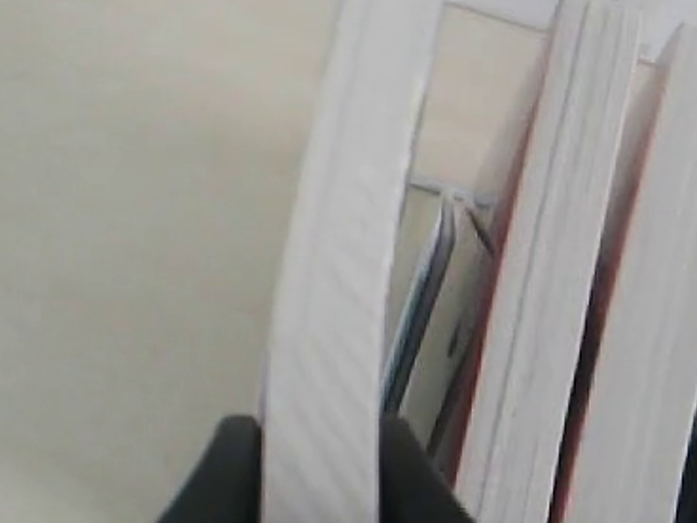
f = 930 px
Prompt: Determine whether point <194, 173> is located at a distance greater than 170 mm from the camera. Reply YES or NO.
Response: YES.

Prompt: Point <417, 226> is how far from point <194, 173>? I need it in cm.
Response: 9.9 cm.

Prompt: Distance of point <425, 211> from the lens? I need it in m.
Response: 0.400 m.

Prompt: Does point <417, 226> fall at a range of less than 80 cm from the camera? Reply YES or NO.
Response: YES.

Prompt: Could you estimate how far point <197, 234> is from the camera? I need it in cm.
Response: 39.0 cm.

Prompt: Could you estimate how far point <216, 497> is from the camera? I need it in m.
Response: 0.094 m.

